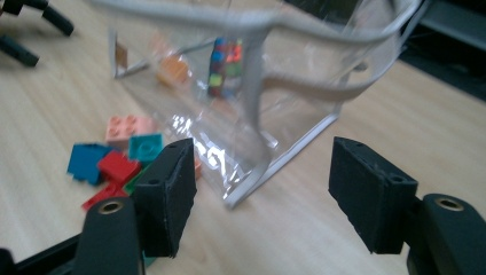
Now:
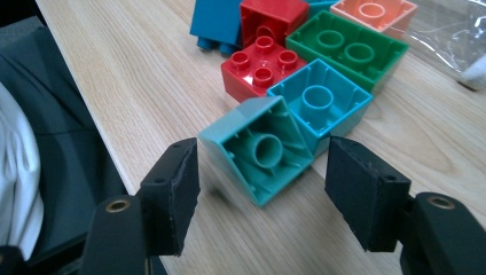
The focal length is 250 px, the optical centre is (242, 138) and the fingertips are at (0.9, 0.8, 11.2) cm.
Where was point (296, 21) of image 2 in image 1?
[129, 176]
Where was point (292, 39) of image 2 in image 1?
[127, 187]
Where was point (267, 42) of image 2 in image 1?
[112, 188]
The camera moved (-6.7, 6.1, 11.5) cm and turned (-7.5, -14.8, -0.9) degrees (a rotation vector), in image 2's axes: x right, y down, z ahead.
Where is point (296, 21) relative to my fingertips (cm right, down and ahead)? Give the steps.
In image 1: (129, 176)
Lens distortion: small
Corrected for the turn = (129, 176) rotated by (7.5, 14.8, 0.9) degrees = (201, 140)
Parallax in y = 140 - 21 = 119 px
Pixels from centre = 140 - 138 = 2 px
Depth = (focal length * move down - pixels from centre * move ahead) / parallax = (250 * 6.1 - 2 * 11.5) / 119 = (1525 - 23) / 119 = 1502 / 119 = 12.6 cm
Right of the camera = (x - centre x) * depth / focal length = (296 - 242) * 12.6 / 250 = 2.7 cm
Down from the camera = (y - centre y) * depth / focal length = (21 - 138) * 12.6 / 250 = -5.9 cm
From the fingertips = (right, down, depth) - fingertips = (2.7, -5.9, 12.6) - (0.9, 0.8, 11.2) = (1.8, -6.7, 1.4) cm
Between the fingers? no
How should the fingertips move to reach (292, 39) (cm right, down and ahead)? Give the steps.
In image 1: (127, 187)
Lens distortion: small
Corrected for the turn = (127, 187) rotated by (7.5, 14.8, 0.9) degrees = (199, 150)
Parallax in y = 150 - 39 = 111 px
Pixels from centre = 150 - 138 = 12 px
Depth = (focal length * move down - pixels from centre * move ahead) / parallax = (250 * 6.1 - 12 * 11.5) / 111 = (1525 - 138) / 111 = 1387 / 111 = 12.5 cm
Right of the camera = (x - centre x) * depth / focal length = (292 - 242) * 12.5 / 250 = 2.5 cm
Down from the camera = (y - centre y) * depth / focal length = (39 - 138) * 12.5 / 250 = -5.0 cm
From the fingertips = (right, down, depth) - fingertips = (2.5, -5.0, 12.5) - (0.9, 0.8, 11.2) = (1.6, -5.8, 1.3) cm
Between the fingers? no
